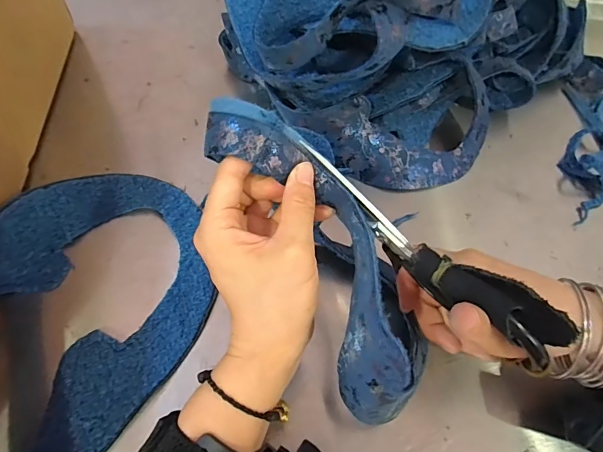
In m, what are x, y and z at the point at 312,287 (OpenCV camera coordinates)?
(0.006, 0.033, 0.219)

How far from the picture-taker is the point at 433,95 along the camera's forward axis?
43.0cm

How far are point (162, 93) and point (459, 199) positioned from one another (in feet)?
1.117

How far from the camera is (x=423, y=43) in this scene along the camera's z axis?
0.356 m

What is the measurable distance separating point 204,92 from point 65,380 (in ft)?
1.056

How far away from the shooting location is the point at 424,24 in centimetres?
35.6

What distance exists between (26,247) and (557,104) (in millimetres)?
585

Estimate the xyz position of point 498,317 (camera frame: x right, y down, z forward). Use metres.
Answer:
(0.104, 0.048, 0.217)

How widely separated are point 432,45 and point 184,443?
351 millimetres

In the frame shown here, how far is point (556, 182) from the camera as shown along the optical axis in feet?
1.469

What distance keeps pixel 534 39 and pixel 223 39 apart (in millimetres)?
350

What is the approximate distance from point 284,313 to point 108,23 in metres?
0.488

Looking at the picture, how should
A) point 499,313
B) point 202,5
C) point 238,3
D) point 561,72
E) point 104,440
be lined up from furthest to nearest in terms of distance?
point 202,5, point 561,72, point 238,3, point 104,440, point 499,313

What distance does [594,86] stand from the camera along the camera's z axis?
0.502 metres

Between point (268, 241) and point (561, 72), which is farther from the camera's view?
point (561, 72)

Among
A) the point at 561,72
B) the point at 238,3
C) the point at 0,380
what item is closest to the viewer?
the point at 0,380

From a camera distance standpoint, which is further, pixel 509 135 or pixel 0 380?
pixel 509 135

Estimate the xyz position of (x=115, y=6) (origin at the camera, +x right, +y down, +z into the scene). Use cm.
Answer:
(-24.5, -28.9, 54.2)

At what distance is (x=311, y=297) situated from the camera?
0.219m

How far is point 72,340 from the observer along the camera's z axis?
0.317m

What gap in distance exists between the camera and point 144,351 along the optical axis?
1.010 ft

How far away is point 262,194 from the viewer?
0.250 metres

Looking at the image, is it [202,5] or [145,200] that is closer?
[145,200]
